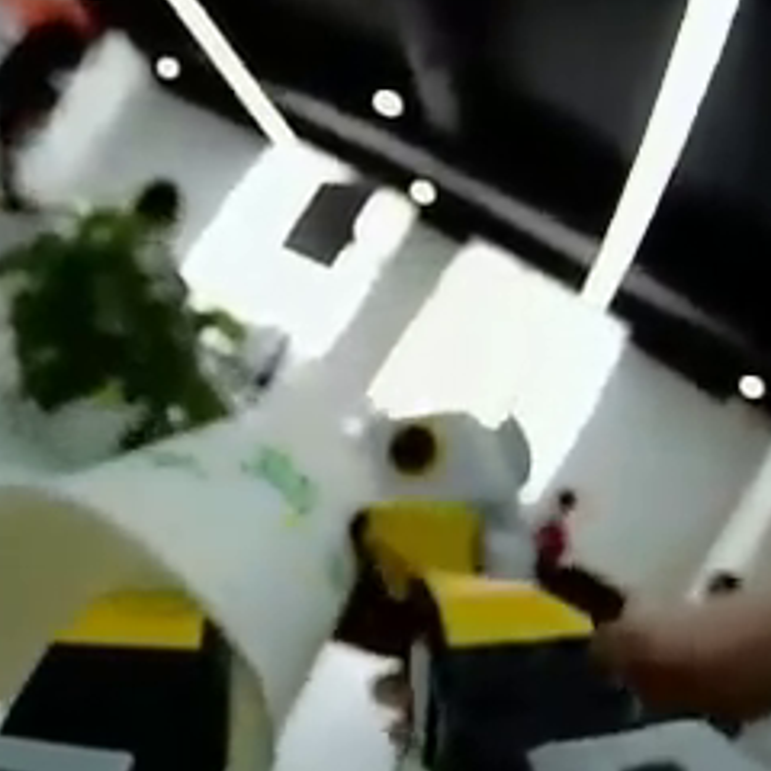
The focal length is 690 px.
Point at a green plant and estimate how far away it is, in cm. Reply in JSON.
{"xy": [101, 316], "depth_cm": 74.6}
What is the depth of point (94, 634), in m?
0.091
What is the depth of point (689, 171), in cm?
335.1
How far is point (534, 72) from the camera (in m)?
3.400
